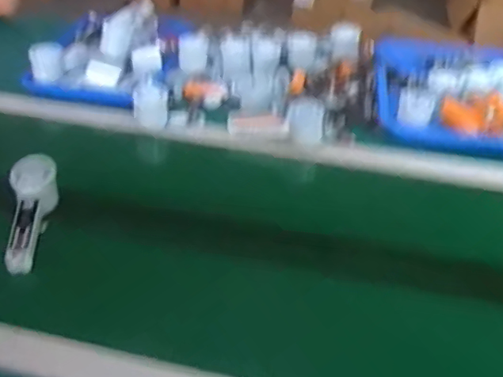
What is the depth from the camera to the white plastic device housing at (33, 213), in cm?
72.4
